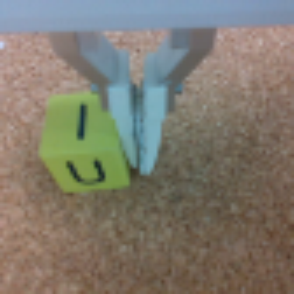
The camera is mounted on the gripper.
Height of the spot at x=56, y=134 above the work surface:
2.6 cm
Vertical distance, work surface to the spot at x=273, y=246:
0.0 cm
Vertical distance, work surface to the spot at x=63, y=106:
2.7 cm
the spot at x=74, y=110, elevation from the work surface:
2.7 cm
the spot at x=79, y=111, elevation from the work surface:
2.8 cm
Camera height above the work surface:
16.4 cm
